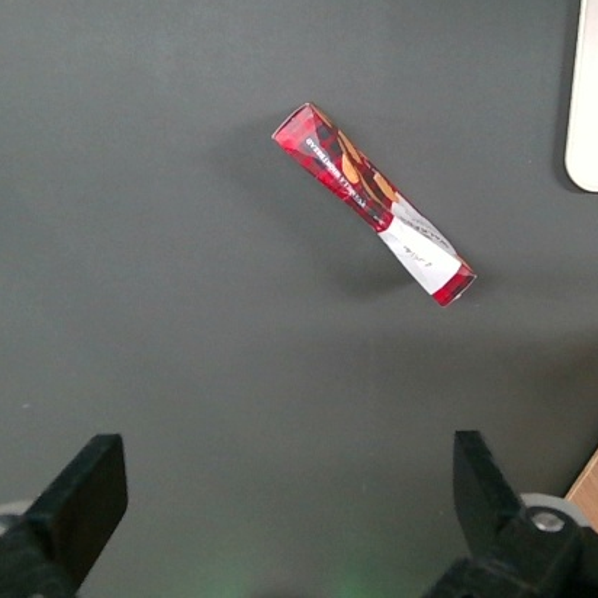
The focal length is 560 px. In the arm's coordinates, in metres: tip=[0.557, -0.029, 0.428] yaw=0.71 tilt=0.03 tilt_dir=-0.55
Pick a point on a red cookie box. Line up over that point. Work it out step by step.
Red cookie box: at (373, 205)
Where the gripper would land: (307, 226)
Offset right in the picture ≈ 0.057 m
Offset up in the picture ≈ 0.033 m
Picture right, in the arm's axes = (cos(yaw), sin(yaw)) = (cos(0.71), sin(0.71)) = (0.758, 0.652)
Picture up, in the arm's axes = (-sin(yaw), cos(yaw)) = (-0.652, 0.758)
Move = offset right · picture right + offset up · picture up = 0.057 · (0.758, 0.652) + 0.033 · (-0.652, 0.758) = (0.022, 0.062) m
New position = tip + move = (0.557, -0.029) + (0.022, 0.062) = (0.579, 0.033) m
Length of the move = √(0.022² + 0.062²) = 0.066 m
Lined up to begin with (within 0.02 m)? 0.066 ≥ 0.02, so no
